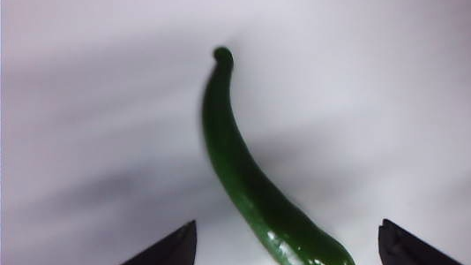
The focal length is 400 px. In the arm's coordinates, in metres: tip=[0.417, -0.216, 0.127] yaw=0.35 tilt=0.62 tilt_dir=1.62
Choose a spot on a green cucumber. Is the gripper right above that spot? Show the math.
Green cucumber: at (265, 193)
Where the gripper would land: (255, 240)
Gap right in the picture ≈ 0.005 m
Gap up in the picture ≈ 0.025 m
Picture right, in the arm's axes = (cos(yaw), sin(yaw)) = (cos(0.35), sin(0.35)) = (0.939, 0.343)
Picture up, in the arm's axes = (-sin(yaw), cos(yaw)) = (-0.343, 0.939)
Move = gap right × picture right + gap up × picture up = 0.005 × (0.939, 0.343) + 0.025 × (-0.343, 0.939) = (-0.004, 0.025) m
Target = tip + move = (0.417, -0.216) + (-0.004, 0.025) = (0.413, -0.191) m
Distance to move = √((-0.004)² + 0.025²) = 0.025 m
Lined up (within 0.02 m)? 0.025 ≥ 0.02, so no
